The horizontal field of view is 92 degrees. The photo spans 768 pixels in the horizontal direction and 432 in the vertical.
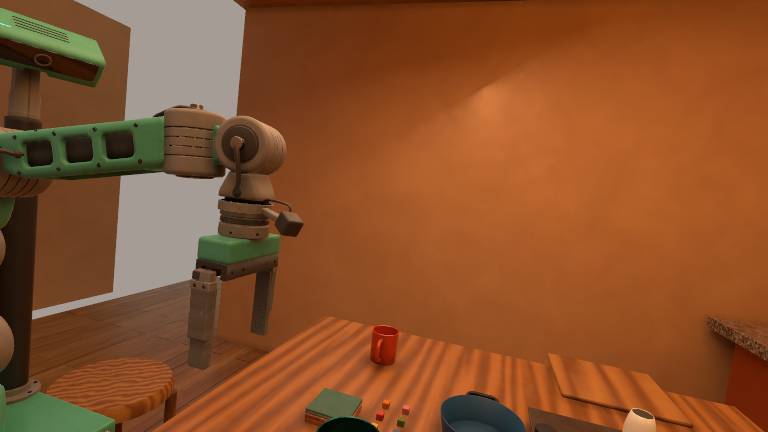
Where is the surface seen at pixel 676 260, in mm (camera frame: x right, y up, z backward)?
(1776, -270, -2261)

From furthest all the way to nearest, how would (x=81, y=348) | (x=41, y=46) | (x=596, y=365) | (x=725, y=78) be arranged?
(x=81, y=348) → (x=725, y=78) → (x=596, y=365) → (x=41, y=46)

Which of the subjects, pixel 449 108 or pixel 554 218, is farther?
pixel 449 108

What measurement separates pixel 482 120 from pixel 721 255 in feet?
5.33

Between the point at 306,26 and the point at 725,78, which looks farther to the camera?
the point at 306,26

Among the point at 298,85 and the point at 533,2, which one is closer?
the point at 533,2

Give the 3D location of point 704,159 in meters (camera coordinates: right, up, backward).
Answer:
(1.897, 0.334, -2.205)

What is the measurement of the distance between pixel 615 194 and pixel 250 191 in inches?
97.76

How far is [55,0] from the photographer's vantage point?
125.97 inches

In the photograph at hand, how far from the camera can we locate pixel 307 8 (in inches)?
113.56

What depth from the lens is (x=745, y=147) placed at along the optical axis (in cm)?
214.8

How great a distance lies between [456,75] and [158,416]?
2820 millimetres

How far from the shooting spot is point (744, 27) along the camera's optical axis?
2.13 m

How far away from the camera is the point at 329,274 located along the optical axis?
9.536 ft

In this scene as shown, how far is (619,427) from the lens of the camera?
0.94 m

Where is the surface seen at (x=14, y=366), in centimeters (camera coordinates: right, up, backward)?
(-71.3, -29.0, -71.9)

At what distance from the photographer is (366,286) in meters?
2.82

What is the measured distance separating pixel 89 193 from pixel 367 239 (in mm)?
2942

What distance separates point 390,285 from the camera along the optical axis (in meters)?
2.77

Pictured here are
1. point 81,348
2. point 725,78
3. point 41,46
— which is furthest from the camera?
point 81,348

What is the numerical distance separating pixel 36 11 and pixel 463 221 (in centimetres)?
387.4

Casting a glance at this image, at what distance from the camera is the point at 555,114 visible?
2.42 metres

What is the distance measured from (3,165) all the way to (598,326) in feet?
9.13
